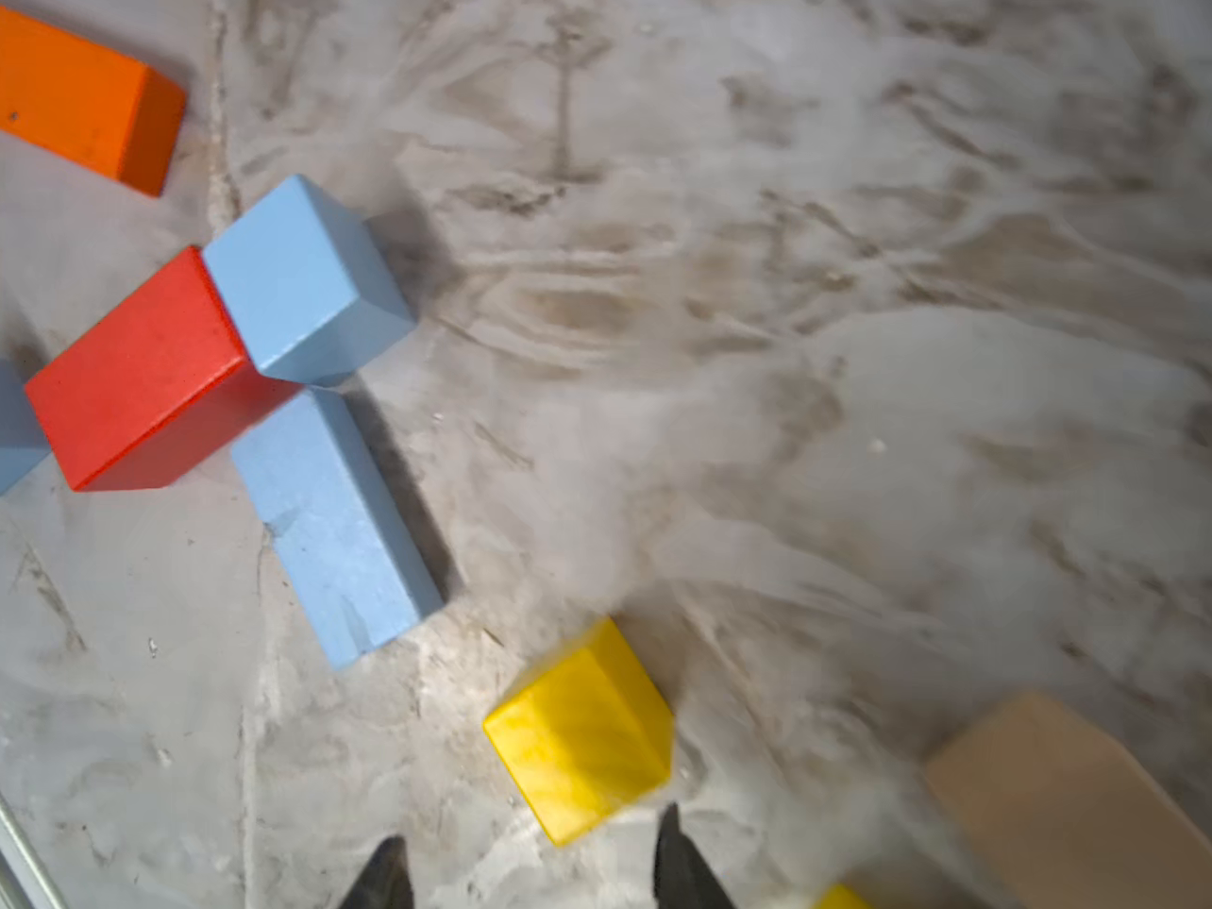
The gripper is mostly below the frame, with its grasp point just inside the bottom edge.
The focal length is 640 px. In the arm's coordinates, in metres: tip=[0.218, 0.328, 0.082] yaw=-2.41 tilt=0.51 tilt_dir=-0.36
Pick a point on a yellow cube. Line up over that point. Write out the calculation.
Yellow cube: pixel (580, 732)
Spot straight below the gripper: (583, 775)
Gap right in the image ≈ -0.001 m
Gap up in the image ≈ 0.008 m
Image right, in the arm's axes = (cos(yaw), sin(yaw)) = (cos(-2.41), sin(-2.41)) = (-0.744, -0.668)
Image up, in the arm's axes = (-sin(yaw), cos(yaw)) = (0.668, -0.744)
Move = gap right · image right + gap up · image up = -0.001 · (-0.744, -0.668) + 0.008 · (0.668, -0.744) = (0.006, -0.005) m
Target = tip + move = (0.218, 0.328) + (0.006, -0.005) = (0.224, 0.323) m
Length of the move = √(0.006² + (-0.005)²) = 0.008 m
Already lined up (within 0.02 m)? 0.008 < 0.02, so yes
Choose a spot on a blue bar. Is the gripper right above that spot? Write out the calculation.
Blue bar: pixel (348, 576)
Spot straight below the gripper: (583, 775)
Gap right in the image ≈ -0.061 m
Gap up in the image ≈ 0.034 m
Image right, in the arm's axes = (cos(yaw), sin(yaw)) = (cos(-2.41), sin(-2.41)) = (-0.744, -0.668)
Image up, in the arm's axes = (-sin(yaw), cos(yaw)) = (0.668, -0.744)
Move = gap right · image right + gap up · image up = -0.061 · (-0.744, -0.668) + 0.034 · (0.668, -0.744) = (0.068, 0.015) m
Target = tip + move = (0.218, 0.328) + (0.068, 0.015) = (0.286, 0.343) m
Length of the move = √(0.068² + 0.015²) = 0.070 m
Lined up (within 0.02 m)? 0.070 ≥ 0.02, so no
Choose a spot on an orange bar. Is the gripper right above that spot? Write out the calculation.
Orange bar: pixel (32, 80)
Spot straight below the gripper: (583, 775)
Gap right in the image ≈ -0.154 m
Gap up in the image ≈ 0.155 m
Image right, in the arm's axes = (cos(yaw), sin(yaw)) = (cos(-2.41), sin(-2.41)) = (-0.744, -0.668)
Image up, in the arm's axes = (-sin(yaw), cos(yaw)) = (0.668, -0.744)
Move = gap right · image right + gap up · image up = -0.154 · (-0.744, -0.668) + 0.155 · (0.668, -0.744) = (0.218, -0.012) m
Target = tip + move = (0.218, 0.328) + (0.218, -0.012) = (0.436, 0.316) m
Length of the move = √(0.218² + (-0.012)²) = 0.218 m
Lined up (within 0.02 m)? 0.218 ≥ 0.02, so no
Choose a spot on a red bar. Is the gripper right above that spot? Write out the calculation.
Red bar: pixel (150, 373)
Spot straight below the gripper: (583, 775)
Gap right in the image ≈ -0.103 m
Gap up in the image ≈ 0.078 m
Image right, in the arm's axes = (cos(yaw), sin(yaw)) = (cos(-2.41), sin(-2.41)) = (-0.744, -0.668)
Image up, in the arm's axes = (-sin(yaw), cos(yaw)) = (0.668, -0.744)
Move = gap right · image right + gap up · image up = -0.103 · (-0.744, -0.668) + 0.078 · (0.668, -0.744) = (0.129, 0.011) m
Target = tip + move = (0.218, 0.328) + (0.129, 0.011) = (0.347, 0.339) m
Length of the move = √(0.129² + 0.011²) = 0.129 m
Lined up (within 0.02 m)? 0.129 ≥ 0.02, so no
